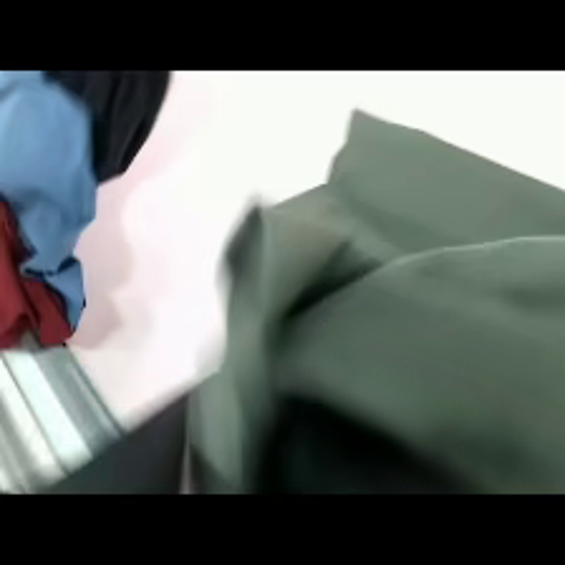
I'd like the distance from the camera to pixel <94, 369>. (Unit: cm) 57.0
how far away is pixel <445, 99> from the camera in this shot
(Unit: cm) 34.8
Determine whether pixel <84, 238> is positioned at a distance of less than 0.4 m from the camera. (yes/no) no
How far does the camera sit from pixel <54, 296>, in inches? 23.2
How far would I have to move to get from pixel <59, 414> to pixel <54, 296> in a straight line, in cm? 12.3
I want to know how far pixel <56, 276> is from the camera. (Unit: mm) 582
